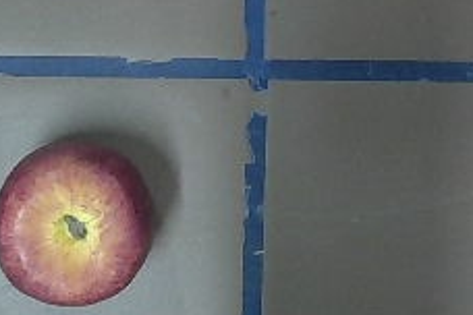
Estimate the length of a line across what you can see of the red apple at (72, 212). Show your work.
Real size ≈ 7.4 cm
Edges: (72, 141), (72, 305)
Size in the image = 305 − 141 = 164 px
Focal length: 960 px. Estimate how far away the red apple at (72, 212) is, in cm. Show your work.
Depth = focal length × real size / size in the image = 960 × 7.4 / 164 = 43.3 cm
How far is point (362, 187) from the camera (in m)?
0.476
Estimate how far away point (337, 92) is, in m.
0.471
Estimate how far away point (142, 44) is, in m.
0.470
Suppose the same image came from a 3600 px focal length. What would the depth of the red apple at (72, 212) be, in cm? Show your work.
Depth = focal length × real size / size in the image = 3600 × 7.4 / 164 = 162.4 cm
